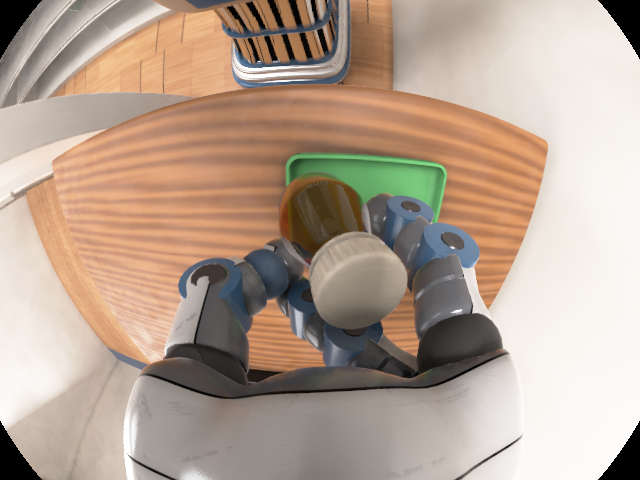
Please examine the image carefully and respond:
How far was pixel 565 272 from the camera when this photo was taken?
6.27 inches

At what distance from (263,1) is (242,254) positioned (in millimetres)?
505

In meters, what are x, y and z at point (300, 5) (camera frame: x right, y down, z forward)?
(-0.042, -0.507, 0.283)

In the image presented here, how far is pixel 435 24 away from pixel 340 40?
329 mm

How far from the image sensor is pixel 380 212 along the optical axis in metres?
0.091

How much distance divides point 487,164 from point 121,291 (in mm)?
524

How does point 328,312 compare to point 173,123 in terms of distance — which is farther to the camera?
point 173,123

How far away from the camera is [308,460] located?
1.9 cm

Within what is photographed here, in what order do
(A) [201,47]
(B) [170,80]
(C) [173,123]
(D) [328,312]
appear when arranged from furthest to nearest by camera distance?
1. (B) [170,80]
2. (A) [201,47]
3. (C) [173,123]
4. (D) [328,312]

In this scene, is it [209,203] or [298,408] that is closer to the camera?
[298,408]

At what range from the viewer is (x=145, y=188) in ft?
0.577

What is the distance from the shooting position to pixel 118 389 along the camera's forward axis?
1.955 m

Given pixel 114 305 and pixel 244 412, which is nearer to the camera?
pixel 244 412

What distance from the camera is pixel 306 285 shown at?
0.335 ft

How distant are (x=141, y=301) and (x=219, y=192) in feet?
0.823

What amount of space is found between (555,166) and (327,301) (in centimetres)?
36.3

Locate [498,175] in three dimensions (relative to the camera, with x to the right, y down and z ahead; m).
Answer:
(0.183, -0.066, 0.169)

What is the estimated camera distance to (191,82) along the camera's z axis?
0.752 metres

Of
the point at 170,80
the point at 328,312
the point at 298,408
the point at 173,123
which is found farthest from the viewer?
the point at 170,80

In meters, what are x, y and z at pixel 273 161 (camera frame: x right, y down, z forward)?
(-0.038, -0.064, 0.170)

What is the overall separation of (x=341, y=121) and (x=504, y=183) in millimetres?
183

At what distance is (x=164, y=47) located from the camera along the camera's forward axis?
0.622 meters

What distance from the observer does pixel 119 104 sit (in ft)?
1.175
